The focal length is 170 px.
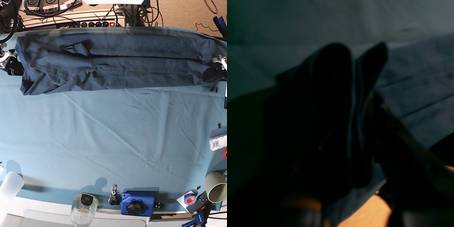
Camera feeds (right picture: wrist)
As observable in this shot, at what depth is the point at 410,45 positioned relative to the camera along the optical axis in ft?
0.768

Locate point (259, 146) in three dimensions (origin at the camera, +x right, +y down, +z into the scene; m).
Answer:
(-0.068, 0.028, 0.155)

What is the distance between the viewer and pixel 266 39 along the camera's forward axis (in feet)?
0.532

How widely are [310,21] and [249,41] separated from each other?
0.060m

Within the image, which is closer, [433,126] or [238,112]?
[238,112]

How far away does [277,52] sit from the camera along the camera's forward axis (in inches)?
6.54

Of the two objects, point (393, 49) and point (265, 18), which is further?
point (393, 49)

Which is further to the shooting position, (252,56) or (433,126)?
(433,126)

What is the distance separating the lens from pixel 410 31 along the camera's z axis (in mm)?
235

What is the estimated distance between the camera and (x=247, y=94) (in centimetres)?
15.7

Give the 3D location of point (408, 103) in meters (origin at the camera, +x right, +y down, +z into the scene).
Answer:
(0.096, -0.014, 0.229)

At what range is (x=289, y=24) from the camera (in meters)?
0.169

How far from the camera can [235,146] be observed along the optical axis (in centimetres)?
15.3

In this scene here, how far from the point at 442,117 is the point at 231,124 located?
27.2 centimetres

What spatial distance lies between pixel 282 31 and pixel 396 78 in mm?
142

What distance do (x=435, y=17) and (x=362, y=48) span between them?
15.8 centimetres

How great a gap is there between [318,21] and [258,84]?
0.285ft

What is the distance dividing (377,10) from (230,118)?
19.9cm

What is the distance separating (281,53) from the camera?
0.549ft

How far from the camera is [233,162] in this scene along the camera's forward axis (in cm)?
15.2

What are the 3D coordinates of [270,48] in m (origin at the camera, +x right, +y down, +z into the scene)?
(-0.062, -0.059, 0.163)
